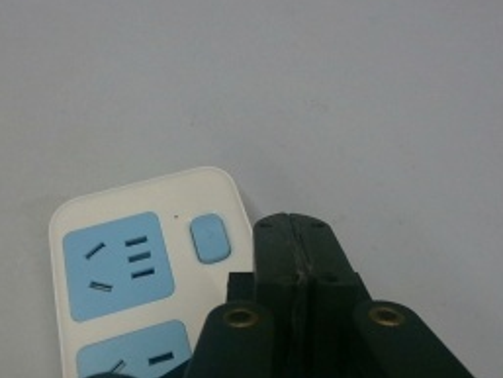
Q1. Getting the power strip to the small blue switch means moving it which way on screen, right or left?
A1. right

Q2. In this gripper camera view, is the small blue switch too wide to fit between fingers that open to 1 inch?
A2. no

